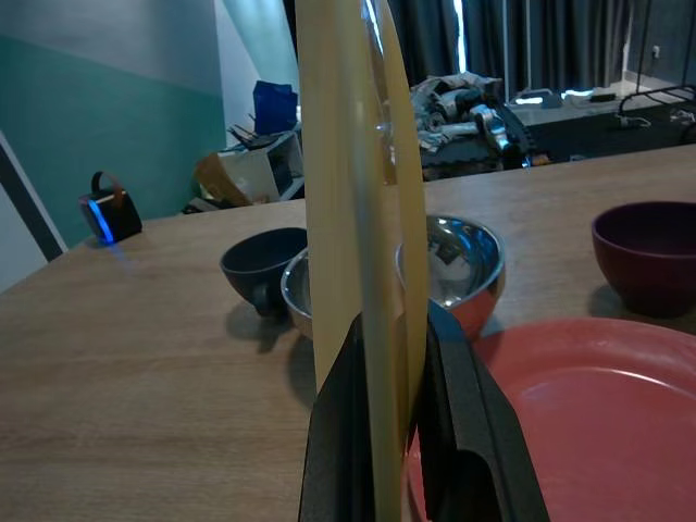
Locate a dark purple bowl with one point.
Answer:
(649, 253)

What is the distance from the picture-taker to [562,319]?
307mm

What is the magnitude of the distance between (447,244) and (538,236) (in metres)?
0.164

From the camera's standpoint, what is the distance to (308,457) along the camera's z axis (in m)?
0.066

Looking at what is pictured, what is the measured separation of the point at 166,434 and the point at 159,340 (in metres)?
0.145

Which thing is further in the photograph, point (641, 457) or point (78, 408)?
point (78, 408)

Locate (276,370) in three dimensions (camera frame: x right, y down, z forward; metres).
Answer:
(-0.057, 0.093, 0.356)

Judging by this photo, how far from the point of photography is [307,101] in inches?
6.42

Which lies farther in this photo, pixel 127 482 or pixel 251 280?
pixel 251 280

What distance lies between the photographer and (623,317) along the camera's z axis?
12.62 inches

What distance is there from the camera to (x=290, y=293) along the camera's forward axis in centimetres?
34.9

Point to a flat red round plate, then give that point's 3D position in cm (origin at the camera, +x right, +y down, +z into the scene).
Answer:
(593, 404), at (14.3, 8.7, 25.5)

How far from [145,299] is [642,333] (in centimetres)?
50.6

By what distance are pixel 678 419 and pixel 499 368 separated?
3.70 inches

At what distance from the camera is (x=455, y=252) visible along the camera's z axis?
338 millimetres

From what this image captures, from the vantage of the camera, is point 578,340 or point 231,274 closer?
point 578,340

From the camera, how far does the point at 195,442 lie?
304 mm

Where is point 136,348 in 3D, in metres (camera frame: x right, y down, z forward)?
(-0.209, 0.093, 0.437)

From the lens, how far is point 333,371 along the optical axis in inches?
3.04
